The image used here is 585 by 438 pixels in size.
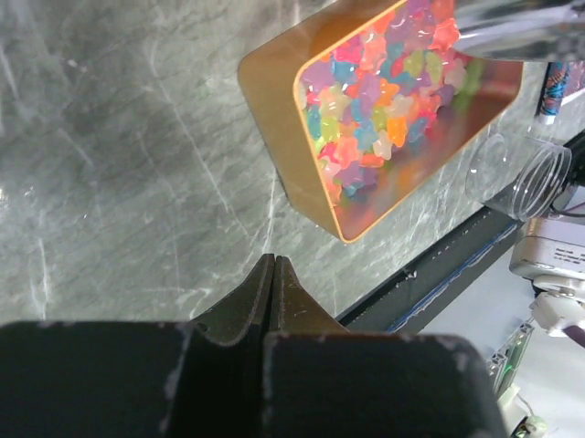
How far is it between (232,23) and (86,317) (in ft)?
0.566

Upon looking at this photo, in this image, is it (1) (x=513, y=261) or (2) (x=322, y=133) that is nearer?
(1) (x=513, y=261)

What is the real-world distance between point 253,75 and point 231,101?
0.022 metres

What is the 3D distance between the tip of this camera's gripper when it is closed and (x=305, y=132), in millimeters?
62

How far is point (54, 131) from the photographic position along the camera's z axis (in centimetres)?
15.0

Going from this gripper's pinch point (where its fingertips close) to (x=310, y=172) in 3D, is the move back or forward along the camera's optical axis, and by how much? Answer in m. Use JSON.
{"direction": "forward", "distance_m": 0.039}

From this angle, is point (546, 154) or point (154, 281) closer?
point (154, 281)

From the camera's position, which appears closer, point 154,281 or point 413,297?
point 154,281

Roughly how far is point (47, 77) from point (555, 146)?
1.384 ft

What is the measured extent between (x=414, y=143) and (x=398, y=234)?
10.9 cm

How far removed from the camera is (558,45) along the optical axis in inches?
8.24

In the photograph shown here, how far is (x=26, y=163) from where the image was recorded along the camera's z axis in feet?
0.489

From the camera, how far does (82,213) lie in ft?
0.560

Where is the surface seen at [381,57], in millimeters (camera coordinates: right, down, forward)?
(56, -102, 220)

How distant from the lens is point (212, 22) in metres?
0.169

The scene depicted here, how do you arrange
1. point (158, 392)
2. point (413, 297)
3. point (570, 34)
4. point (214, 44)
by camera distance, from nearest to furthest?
point (158, 392) → point (214, 44) → point (570, 34) → point (413, 297)

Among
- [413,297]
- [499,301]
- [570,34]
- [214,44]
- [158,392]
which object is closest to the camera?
[158,392]

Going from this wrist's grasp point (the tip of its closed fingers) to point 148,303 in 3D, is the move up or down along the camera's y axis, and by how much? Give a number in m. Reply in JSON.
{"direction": "down", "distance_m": 0.032}

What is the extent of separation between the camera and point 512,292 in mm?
679

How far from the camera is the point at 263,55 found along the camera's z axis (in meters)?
0.175

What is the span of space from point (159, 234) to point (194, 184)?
0.034 m

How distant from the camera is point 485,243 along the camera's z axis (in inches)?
19.20

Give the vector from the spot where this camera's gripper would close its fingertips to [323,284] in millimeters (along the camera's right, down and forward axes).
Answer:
(33, 37, 161)

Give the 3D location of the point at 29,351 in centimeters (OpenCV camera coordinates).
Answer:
(-2.4, 1.2, 3.2)

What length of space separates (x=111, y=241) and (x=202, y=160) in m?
0.064

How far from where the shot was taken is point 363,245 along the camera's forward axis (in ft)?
1.057

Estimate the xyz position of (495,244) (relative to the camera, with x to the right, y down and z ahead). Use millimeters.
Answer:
(288, 32, 500)
